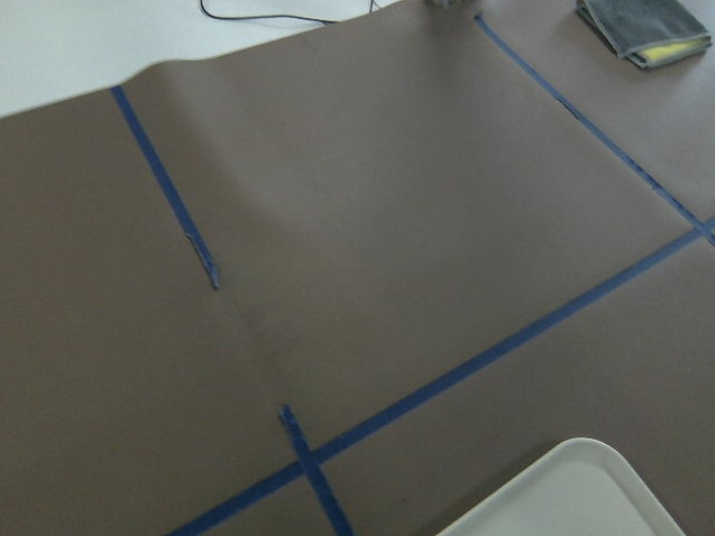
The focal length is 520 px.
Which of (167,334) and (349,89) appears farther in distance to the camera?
(349,89)

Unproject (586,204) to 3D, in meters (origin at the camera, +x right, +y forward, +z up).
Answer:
(0.207, 0.474, 0.057)

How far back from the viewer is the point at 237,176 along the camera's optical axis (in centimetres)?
45.1

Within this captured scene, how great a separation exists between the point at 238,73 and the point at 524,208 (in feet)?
1.004

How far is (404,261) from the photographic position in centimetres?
42.3

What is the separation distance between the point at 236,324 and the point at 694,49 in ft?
1.999

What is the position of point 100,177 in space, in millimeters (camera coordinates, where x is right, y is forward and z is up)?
(-215, 437, 76)

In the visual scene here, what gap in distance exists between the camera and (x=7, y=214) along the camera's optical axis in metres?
0.410

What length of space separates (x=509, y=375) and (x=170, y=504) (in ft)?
0.795

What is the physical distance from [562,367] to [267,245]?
0.803 feet

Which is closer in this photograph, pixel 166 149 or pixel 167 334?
pixel 167 334

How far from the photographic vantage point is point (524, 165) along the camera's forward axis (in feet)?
1.614

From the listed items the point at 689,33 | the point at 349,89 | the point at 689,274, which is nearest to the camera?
the point at 689,274

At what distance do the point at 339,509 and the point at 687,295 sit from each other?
0.331 meters

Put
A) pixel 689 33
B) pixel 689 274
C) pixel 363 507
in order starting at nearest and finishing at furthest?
pixel 363 507 → pixel 689 274 → pixel 689 33

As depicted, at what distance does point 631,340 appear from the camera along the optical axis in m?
0.406

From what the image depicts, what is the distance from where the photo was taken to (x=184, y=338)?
37.1 centimetres

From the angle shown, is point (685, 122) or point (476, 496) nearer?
point (476, 496)

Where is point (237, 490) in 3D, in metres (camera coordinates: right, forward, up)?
(-0.074, 0.323, -0.138)

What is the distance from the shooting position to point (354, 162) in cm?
47.3

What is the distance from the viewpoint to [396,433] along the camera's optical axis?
35.0 centimetres

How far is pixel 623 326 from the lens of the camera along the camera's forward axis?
41.1 centimetres

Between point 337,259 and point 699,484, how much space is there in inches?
11.82
